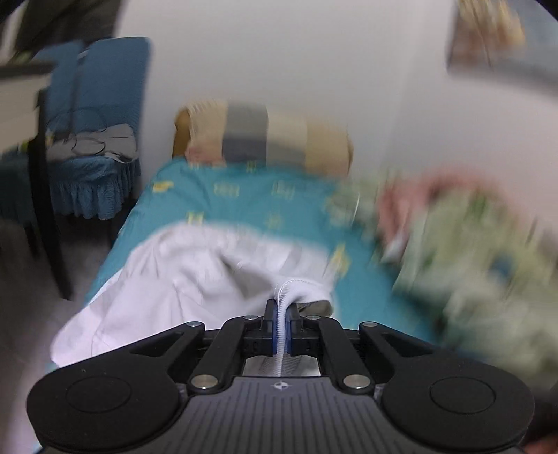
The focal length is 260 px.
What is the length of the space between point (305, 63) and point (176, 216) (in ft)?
3.358

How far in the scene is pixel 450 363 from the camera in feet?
0.192

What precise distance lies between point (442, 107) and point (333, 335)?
1.347m

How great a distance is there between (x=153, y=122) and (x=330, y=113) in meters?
0.913

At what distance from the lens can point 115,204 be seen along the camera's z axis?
0.894 m

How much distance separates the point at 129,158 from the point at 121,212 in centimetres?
28.3

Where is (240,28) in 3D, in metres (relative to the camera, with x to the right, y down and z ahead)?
(-0.195, -1.016, 0.914)

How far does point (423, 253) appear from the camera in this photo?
0.465 m

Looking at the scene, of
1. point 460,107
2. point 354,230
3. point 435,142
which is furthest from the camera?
point 435,142

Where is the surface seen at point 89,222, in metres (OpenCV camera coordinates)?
(-1.017, -0.112, 1.107)

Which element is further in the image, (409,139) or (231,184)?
(409,139)

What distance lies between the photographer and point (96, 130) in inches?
37.77

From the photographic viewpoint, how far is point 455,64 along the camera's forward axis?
0.807 metres

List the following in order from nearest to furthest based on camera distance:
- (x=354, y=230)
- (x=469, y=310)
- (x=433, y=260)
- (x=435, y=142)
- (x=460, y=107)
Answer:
1. (x=469, y=310)
2. (x=433, y=260)
3. (x=354, y=230)
4. (x=460, y=107)
5. (x=435, y=142)

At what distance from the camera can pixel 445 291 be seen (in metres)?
0.387

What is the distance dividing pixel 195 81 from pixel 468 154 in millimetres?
1284

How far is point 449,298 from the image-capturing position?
37.6 cm

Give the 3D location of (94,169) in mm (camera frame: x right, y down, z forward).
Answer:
(-694, -272, 756)

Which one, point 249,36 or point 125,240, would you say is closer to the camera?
point 125,240

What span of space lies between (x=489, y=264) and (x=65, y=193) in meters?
1.318

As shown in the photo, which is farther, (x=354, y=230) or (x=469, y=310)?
(x=354, y=230)

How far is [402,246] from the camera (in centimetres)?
58.2

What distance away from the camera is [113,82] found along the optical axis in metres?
0.880
